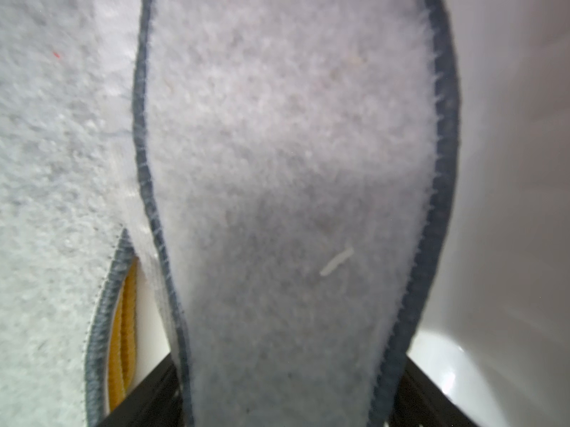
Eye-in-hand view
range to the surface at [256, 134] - 6cm
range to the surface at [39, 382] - 9cm
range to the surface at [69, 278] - 8cm
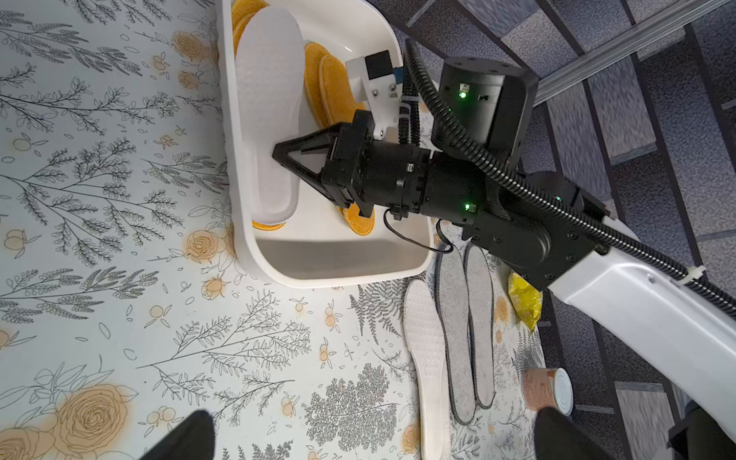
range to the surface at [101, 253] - 26cm
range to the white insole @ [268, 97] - 35cm
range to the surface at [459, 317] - 54cm
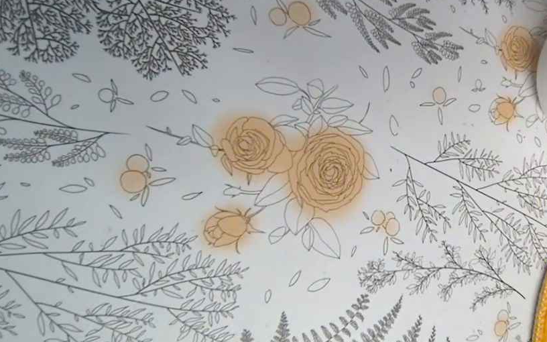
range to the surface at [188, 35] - 23cm
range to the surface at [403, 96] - 25cm
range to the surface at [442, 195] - 25cm
